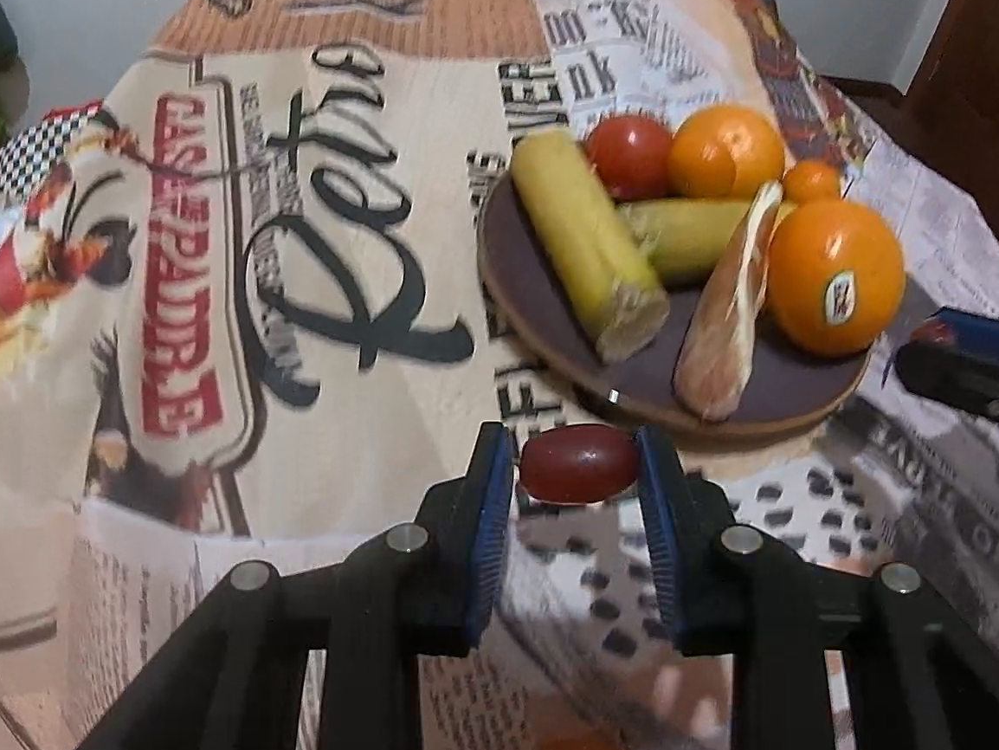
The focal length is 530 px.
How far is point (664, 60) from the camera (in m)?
0.395
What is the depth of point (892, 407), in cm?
22.0
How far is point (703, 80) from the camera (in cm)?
37.5
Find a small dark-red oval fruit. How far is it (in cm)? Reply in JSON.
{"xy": [579, 462], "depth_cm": 11.3}
